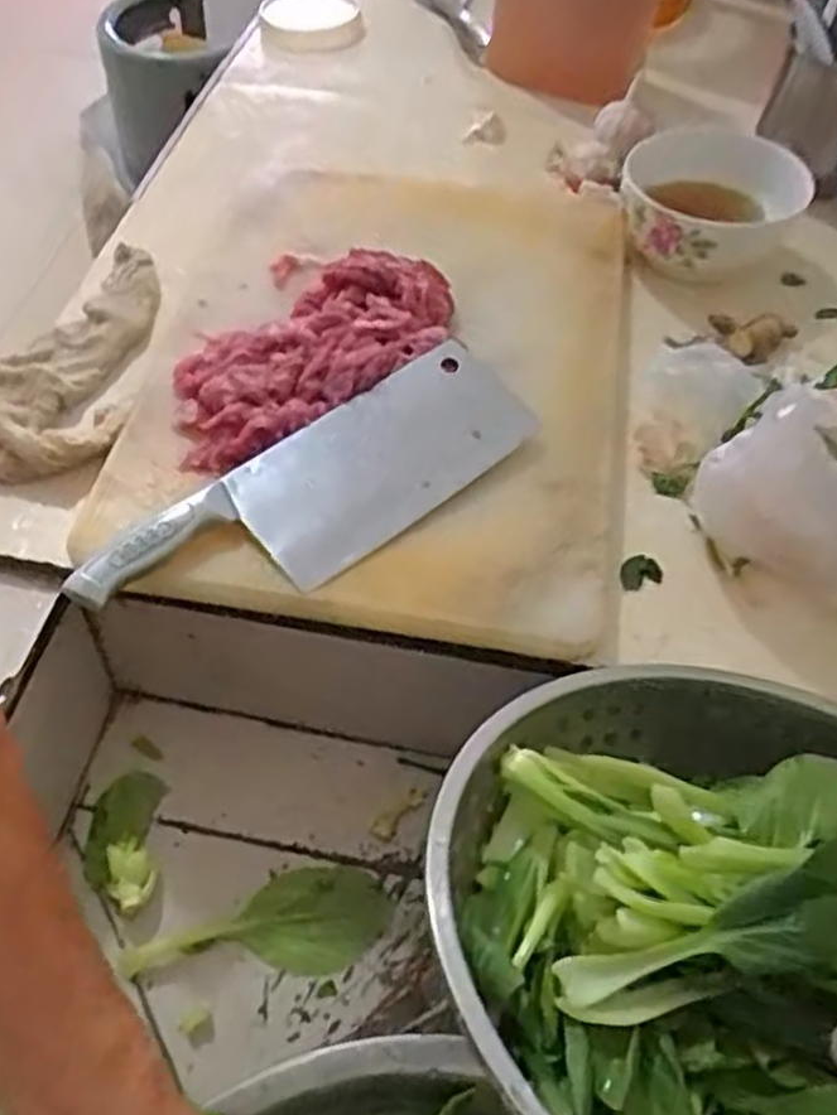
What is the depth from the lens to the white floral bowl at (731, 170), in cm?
70.9
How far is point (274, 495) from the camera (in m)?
0.519
